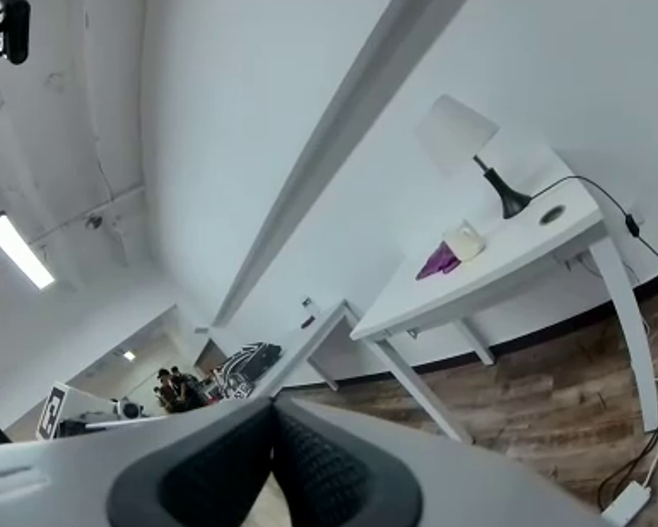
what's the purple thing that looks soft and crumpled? it looks like a bit of purple cloth.
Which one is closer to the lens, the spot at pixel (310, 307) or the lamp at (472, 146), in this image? The lamp at (472, 146).
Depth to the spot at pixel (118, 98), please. Approx. 1.46 metres.
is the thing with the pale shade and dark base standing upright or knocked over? standing upright
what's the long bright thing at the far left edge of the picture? a ceiling light
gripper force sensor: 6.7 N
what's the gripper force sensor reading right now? the gripper force sensor is reading 6.7 N.
